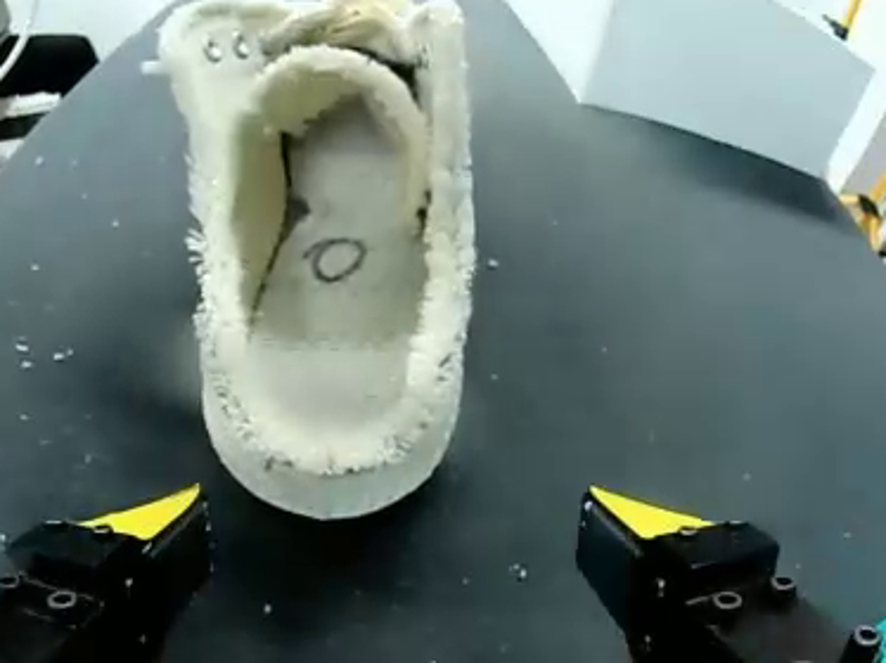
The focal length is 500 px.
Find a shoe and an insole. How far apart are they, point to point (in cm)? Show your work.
Shoe: at (332, 247), depth ≈ 18.4 cm
Insole: at (337, 313), depth ≈ 16.7 cm
Offset in the image plane ≈ 2.5 cm
Depth offset = 18.4 − 16.7 = 1.7 cm
Straight-line distance = √(offset in the image plane² + depth offset²) = √(2.5² + 1.7²) = 3.0 cm
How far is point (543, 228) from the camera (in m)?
0.228
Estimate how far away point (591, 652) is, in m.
0.115
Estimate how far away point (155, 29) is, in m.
0.372
